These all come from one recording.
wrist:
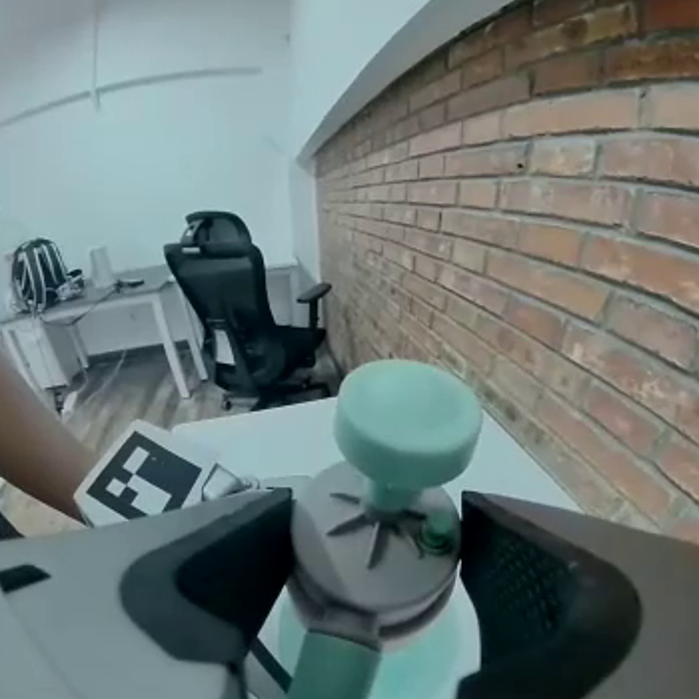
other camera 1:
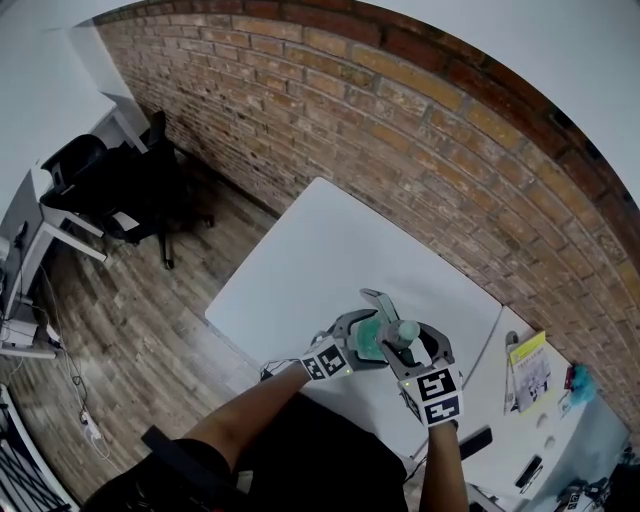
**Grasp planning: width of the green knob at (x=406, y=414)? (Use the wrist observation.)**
3.4 centimetres.

